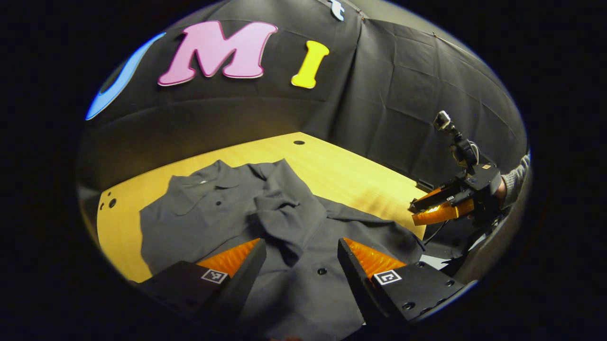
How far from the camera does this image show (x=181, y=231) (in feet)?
0.686

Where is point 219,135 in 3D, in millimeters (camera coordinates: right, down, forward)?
(-318, -166, 492)

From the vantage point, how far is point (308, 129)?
29.96 inches

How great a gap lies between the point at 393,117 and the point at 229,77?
2.554ft

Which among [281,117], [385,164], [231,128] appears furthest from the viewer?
[385,164]

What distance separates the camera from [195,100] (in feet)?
1.087

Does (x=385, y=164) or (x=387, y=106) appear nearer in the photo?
(x=387, y=106)

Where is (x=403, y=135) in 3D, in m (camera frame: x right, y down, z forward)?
(0.537, -0.235, 0.667)

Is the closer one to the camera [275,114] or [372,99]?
[275,114]

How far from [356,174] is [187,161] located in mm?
605

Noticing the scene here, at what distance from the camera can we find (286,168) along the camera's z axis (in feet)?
1.372

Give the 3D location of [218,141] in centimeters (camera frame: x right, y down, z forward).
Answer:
(-32.8, -14.2, 51.0)

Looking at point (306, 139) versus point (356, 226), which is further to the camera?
point (306, 139)

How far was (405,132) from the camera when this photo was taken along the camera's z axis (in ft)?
2.152

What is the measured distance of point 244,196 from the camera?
1.120 ft

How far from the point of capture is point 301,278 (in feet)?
0.563

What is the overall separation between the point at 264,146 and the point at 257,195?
0.999 feet

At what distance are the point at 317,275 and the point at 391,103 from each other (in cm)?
87.9

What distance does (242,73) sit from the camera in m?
0.356

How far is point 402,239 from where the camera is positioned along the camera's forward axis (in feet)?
0.805

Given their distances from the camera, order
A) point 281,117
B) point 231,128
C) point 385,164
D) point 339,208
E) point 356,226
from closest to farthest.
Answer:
point 356,226, point 339,208, point 231,128, point 281,117, point 385,164

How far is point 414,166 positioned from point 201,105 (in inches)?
40.43

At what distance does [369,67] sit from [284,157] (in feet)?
2.483
